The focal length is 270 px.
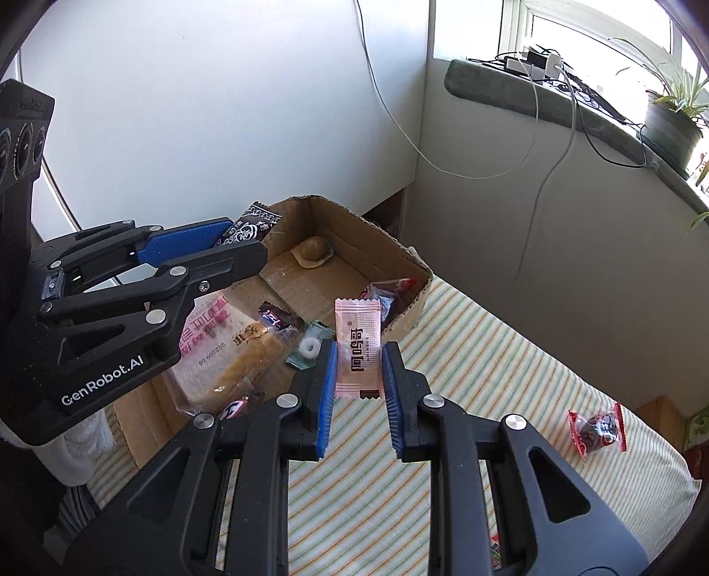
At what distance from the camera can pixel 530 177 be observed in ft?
1.348

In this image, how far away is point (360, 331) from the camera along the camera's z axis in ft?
0.408

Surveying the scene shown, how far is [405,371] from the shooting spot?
0.094 m

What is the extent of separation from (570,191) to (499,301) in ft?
1.111

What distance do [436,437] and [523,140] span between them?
514 mm

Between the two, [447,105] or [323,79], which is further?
[447,105]

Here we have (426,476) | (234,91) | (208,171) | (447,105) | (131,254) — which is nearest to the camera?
(131,254)

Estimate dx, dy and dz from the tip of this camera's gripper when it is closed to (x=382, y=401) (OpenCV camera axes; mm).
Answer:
(20, 59, 69)

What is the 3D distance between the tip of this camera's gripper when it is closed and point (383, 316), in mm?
72

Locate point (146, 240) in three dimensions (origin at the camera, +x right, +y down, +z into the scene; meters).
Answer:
(-0.106, -0.020, 0.109)

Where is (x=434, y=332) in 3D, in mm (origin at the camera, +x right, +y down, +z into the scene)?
(72, 47, 236)

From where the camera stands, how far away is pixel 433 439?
67 millimetres

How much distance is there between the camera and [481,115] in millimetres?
410

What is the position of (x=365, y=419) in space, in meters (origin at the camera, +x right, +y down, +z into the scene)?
(0.008, 0.107, 0.190)

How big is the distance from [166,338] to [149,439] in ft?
0.651

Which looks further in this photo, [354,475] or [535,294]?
[535,294]

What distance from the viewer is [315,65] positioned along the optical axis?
27.3 centimetres

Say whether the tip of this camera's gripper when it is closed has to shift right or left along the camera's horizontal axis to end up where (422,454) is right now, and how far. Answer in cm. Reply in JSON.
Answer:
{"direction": "right", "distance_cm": 1.8}

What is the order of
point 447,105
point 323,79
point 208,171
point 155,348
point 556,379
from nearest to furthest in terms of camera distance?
point 155,348, point 556,379, point 208,171, point 323,79, point 447,105

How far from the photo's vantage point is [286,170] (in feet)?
1.144

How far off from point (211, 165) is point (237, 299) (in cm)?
15.5

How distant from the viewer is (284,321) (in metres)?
0.231

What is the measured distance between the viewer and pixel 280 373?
21.0cm

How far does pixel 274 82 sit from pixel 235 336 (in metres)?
0.284

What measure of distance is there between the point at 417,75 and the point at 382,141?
0.165 m

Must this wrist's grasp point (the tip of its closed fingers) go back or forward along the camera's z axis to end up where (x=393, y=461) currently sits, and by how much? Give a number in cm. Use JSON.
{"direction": "forward", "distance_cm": 3.9}

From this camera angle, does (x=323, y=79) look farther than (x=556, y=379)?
Yes
